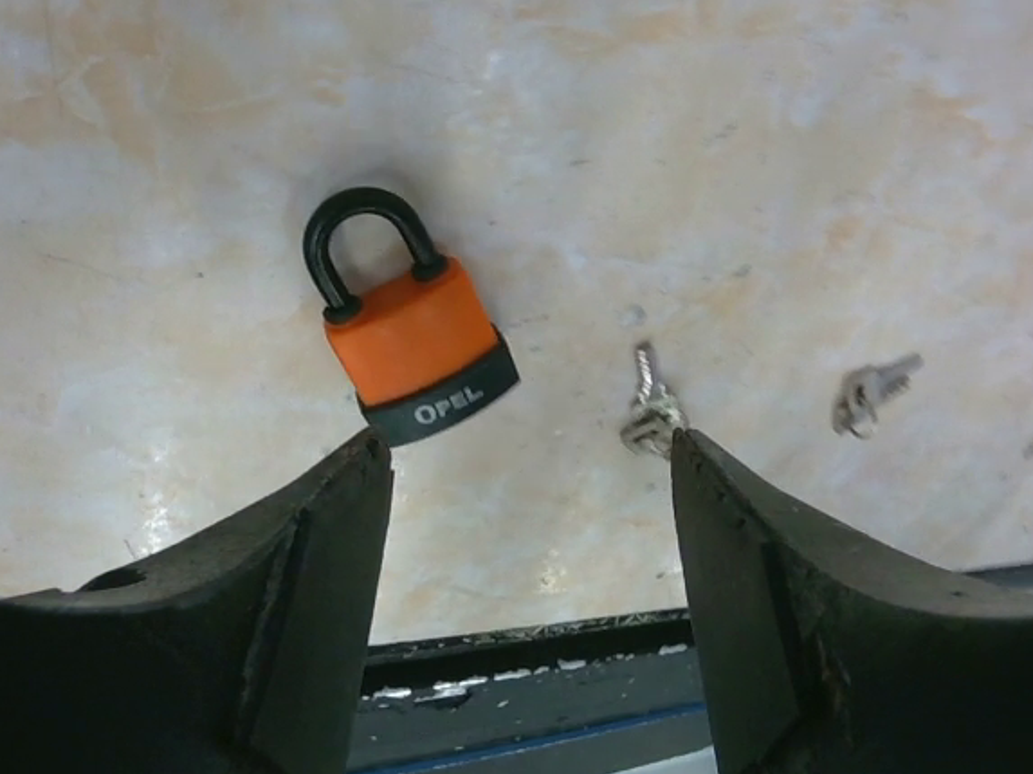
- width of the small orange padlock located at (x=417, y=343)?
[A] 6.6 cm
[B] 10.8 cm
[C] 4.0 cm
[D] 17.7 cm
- [C]
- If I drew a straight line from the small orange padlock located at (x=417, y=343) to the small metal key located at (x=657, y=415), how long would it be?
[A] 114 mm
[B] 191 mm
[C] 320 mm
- [A]
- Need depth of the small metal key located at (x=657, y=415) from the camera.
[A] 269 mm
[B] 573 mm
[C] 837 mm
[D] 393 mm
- [A]
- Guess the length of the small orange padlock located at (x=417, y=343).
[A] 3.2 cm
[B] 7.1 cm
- [B]
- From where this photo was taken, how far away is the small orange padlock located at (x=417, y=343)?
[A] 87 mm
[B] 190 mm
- [B]
